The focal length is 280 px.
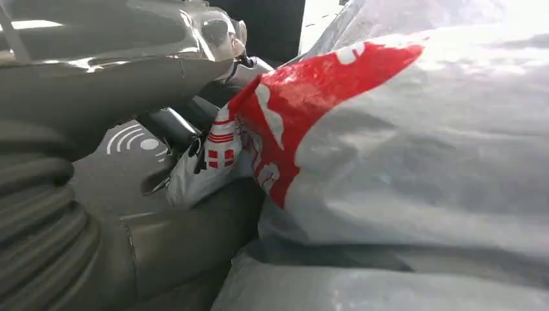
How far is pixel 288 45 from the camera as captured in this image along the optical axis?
1.053 feet

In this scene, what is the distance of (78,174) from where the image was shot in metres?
0.183

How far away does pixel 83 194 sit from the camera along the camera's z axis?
0.555ft

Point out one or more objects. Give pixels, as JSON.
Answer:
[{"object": "parcel", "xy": [421, 149]}]

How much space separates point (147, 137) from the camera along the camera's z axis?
0.225 meters
